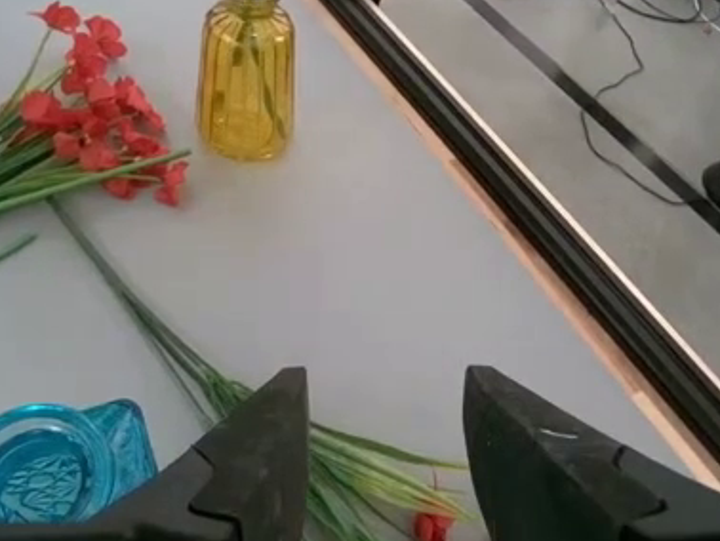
(1) I need the yellow vase at [246, 71] lined up with the gripper without moving the gripper. Should I move it left or right, as it appears in the image?
Solution: right
(2) Locate the yellow vase at [246, 71] first; is the blue vase at [44, 469] on its left or right side in the image?
Solution: left
(3) Destination is the yellow vase at [246, 71]. Moving the blue vase at [44, 469] there: closer to the camera or farther from the camera?
Solution: farther
(4) The blue vase at [44, 469] stays where it is. Does the yellow vase at [246, 71] need to move up or down in the image to get there?
Solution: down
